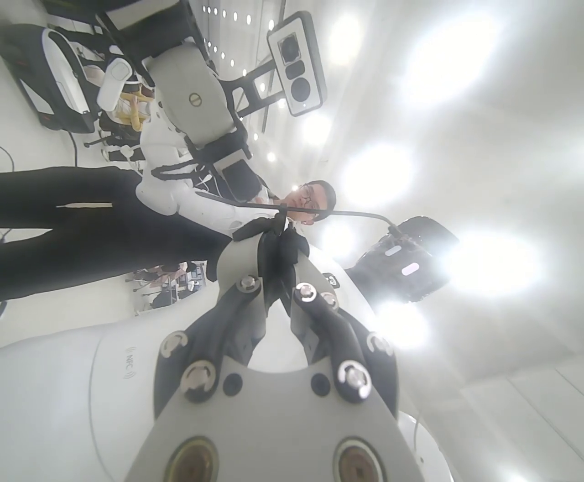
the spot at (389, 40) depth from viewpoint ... 348 cm.
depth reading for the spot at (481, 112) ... 312 cm.
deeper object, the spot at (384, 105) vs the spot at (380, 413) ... The spot at (384, 105).
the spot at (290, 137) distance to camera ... 517 cm.
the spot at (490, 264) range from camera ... 337 cm.
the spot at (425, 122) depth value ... 350 cm.
